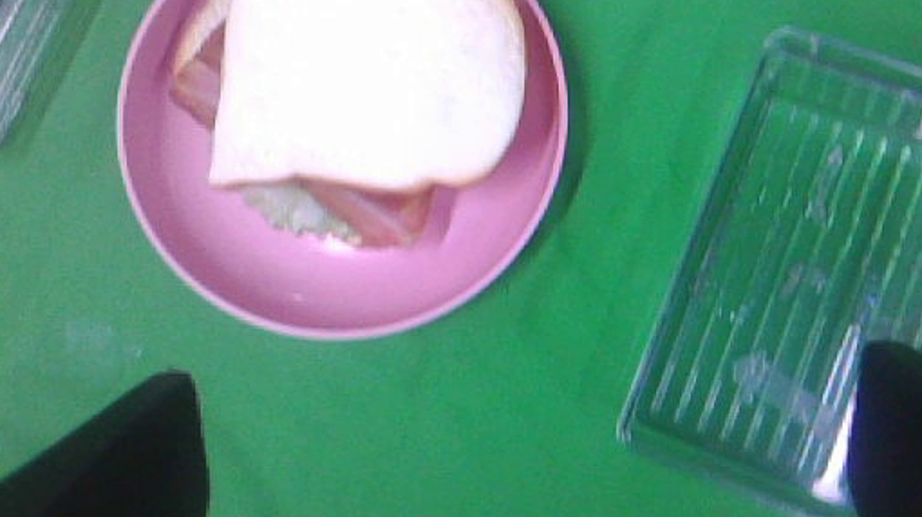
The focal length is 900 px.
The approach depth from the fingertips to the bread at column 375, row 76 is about 28 cm.
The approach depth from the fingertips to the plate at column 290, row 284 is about 28 cm.
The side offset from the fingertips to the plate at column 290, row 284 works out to 10 cm to the left.
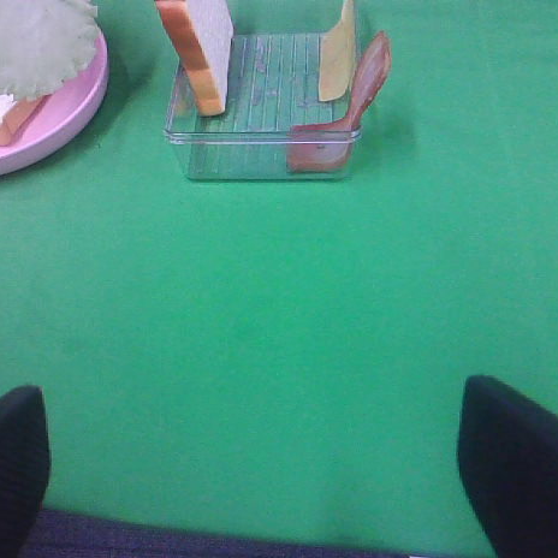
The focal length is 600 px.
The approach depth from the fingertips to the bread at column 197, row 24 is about 35 cm.
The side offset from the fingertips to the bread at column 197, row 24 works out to 3 cm to the left.
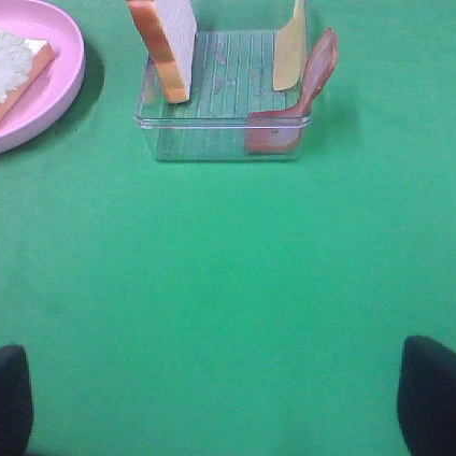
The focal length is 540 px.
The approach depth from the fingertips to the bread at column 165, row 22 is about 35 cm.
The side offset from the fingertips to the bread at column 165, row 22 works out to 3 cm to the left.
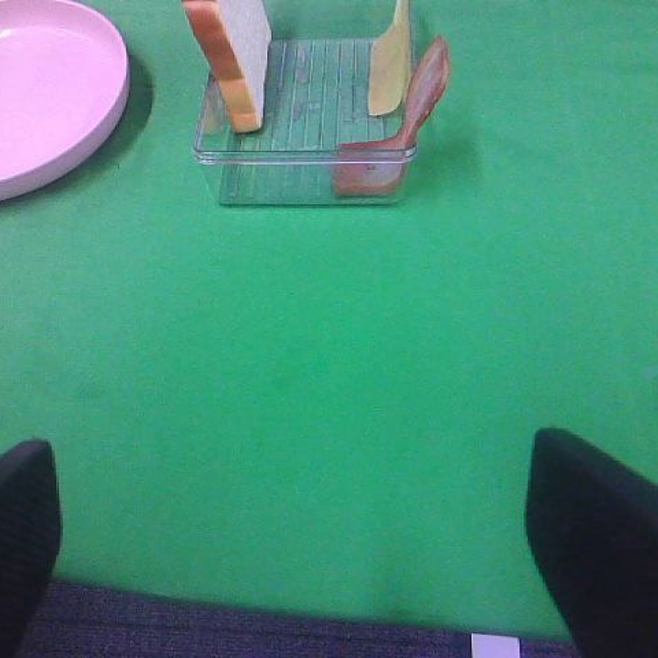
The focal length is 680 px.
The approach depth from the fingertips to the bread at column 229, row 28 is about 35 cm.
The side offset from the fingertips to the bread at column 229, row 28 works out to 3 cm to the left.
